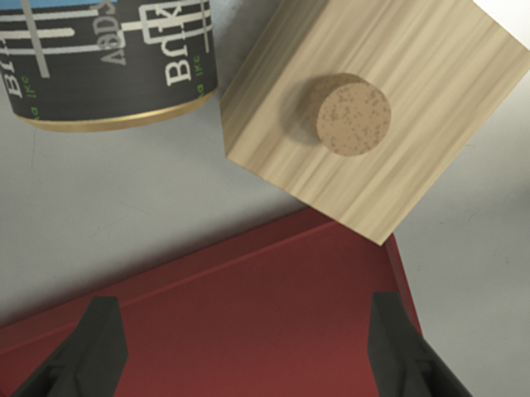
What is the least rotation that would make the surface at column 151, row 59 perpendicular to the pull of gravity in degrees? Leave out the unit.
30
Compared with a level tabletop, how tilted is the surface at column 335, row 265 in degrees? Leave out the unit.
0
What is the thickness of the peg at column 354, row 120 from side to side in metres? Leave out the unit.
0.02
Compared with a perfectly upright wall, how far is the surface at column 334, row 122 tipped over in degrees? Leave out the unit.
90
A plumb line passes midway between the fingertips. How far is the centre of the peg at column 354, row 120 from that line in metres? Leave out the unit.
0.05
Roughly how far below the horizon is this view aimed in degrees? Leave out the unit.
63
